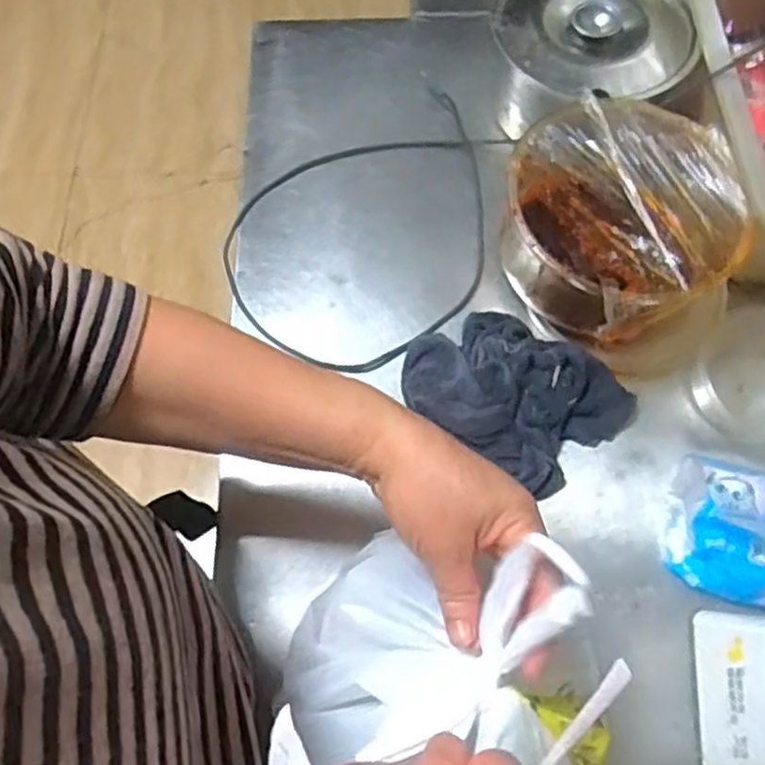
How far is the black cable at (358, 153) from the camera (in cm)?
64.0
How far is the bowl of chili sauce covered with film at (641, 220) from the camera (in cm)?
57.9
